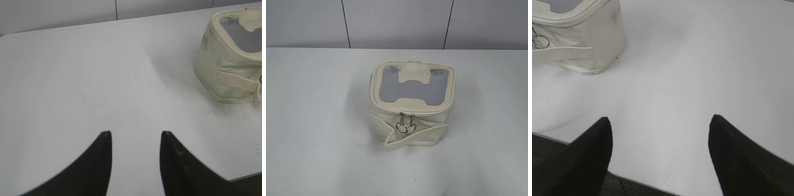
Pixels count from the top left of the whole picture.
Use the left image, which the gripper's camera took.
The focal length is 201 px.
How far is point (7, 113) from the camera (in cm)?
43.1
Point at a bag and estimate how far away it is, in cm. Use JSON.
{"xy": [229, 57], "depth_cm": 35.2}
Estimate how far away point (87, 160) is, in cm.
8.4
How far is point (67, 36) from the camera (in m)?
0.628
